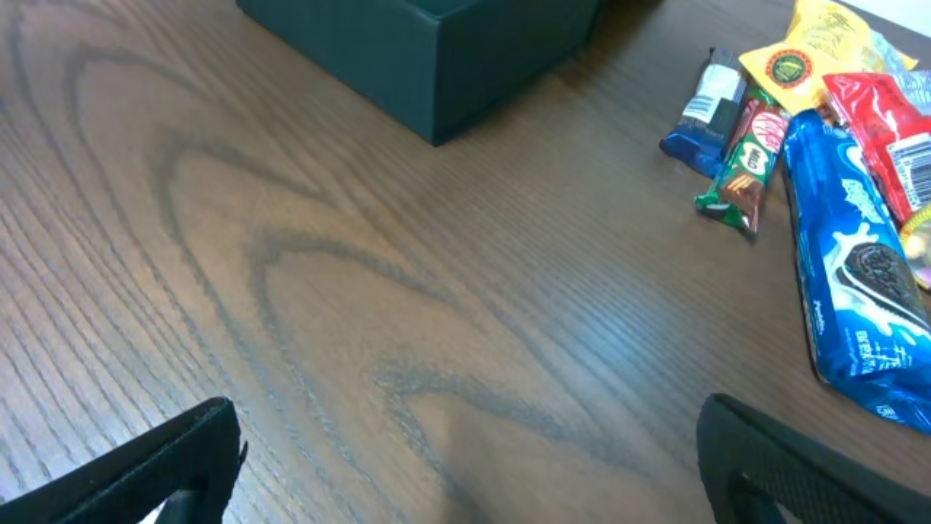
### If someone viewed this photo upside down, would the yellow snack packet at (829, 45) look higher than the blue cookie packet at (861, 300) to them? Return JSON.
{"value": "no"}

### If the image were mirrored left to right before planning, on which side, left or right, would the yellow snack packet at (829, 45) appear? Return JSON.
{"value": "left"}

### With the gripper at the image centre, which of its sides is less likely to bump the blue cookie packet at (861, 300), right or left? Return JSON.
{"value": "left"}

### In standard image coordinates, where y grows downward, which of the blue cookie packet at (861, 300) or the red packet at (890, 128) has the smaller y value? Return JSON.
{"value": "the red packet"}

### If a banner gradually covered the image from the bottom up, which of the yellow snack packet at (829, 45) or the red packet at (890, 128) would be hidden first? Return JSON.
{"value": "the red packet"}

